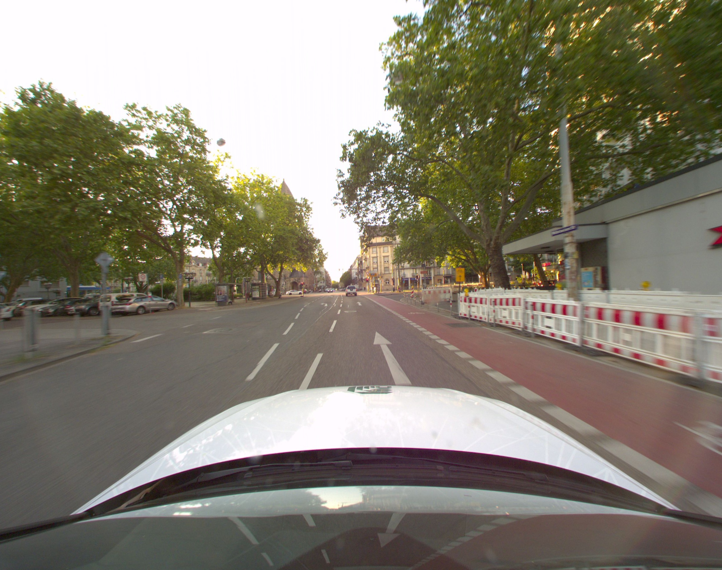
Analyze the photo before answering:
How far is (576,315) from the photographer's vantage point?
6142 mm

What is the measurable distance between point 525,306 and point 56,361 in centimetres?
1208

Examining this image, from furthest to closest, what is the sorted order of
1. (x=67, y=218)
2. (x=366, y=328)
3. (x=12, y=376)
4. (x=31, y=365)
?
(x=67, y=218), (x=366, y=328), (x=31, y=365), (x=12, y=376)

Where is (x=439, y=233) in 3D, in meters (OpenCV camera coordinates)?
(7.11, -4.70, 25.96)

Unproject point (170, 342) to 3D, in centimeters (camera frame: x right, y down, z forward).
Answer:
(-587, 175, 810)

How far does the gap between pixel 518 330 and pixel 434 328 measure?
2569 mm

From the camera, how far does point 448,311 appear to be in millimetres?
15083

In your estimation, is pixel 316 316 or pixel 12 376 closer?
pixel 12 376

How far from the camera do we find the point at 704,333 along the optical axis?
3.85 m

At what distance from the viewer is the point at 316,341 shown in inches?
297

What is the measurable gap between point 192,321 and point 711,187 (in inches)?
777

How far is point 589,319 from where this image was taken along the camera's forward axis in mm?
5935

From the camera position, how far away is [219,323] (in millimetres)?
12322

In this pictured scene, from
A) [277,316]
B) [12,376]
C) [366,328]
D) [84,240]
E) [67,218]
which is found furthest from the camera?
[84,240]

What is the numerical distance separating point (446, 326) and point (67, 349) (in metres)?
11.2

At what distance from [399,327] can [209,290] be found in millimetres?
44176

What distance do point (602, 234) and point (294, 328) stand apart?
40.6 ft

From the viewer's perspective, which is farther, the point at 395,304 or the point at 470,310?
the point at 395,304

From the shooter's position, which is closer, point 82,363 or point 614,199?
point 82,363

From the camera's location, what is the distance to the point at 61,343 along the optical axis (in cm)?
822

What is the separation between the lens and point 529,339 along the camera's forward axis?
727cm

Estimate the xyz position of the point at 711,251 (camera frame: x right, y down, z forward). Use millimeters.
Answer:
(9322, -849, 7281)

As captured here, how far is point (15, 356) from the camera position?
6.65m
